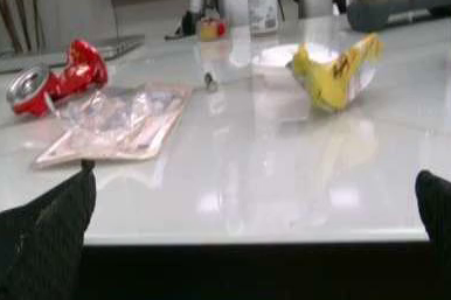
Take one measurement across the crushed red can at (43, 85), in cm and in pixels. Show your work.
Actual size: about 11.2 cm
Edges: (10, 102), (100, 57)
Size in pixels = sqrt((100 - 10)^2 + (102 - 57)^2) = 101 px
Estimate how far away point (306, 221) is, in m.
0.187
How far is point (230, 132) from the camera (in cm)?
30.6
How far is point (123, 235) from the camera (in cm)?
20.0
